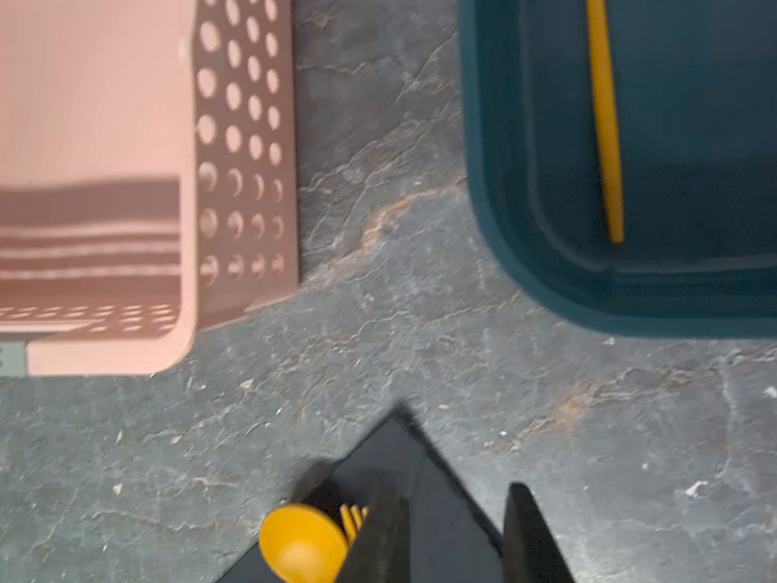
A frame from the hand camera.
Q1. Where is the knife at (596, 25) left-right relative to the gripper fingers, and how far? No need to be exact.
A1. right: 6 cm

Q2. How far vertically does the knife at (596, 25) sit from the gripper's forward line, in the gripper's own frame? No need to be exact.
A2. up: 6 cm

Q3. Is the knife at (596, 25) beyond where the jaws end up after a 10 cm advance along their pointing direction? Yes or no?
A3. yes

